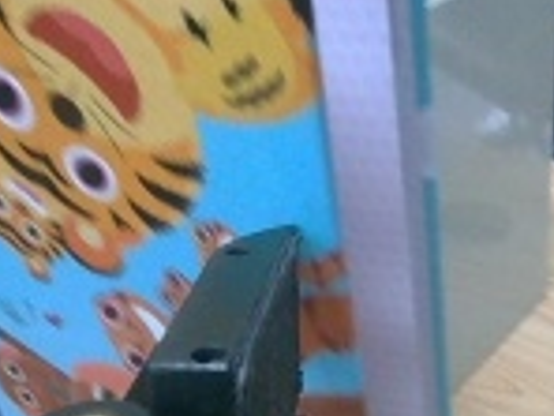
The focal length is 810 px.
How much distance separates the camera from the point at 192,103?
103 millimetres

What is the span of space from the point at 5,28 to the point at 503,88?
0.753ft

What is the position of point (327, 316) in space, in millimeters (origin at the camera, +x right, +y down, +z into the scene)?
(6, 13, 96)

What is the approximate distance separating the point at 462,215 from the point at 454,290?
0.032 m

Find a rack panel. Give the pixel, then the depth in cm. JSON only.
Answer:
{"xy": [492, 148], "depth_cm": 30.5}

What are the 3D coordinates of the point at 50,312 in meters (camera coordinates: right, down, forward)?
(-0.035, 0.017, 0.132)

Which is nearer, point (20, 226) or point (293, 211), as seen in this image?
point (293, 211)

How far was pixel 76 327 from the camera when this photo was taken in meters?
0.130

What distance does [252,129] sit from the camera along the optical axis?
100mm

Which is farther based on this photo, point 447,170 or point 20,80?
point 447,170

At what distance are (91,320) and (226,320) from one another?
58 millimetres

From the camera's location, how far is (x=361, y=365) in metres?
0.096

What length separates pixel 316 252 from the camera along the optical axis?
0.094m

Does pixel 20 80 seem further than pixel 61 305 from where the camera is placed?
No

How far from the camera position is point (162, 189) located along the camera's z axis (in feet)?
0.339

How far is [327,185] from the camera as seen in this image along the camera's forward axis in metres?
0.092

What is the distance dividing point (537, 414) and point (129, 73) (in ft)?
0.888

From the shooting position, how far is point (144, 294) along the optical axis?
11.5 cm
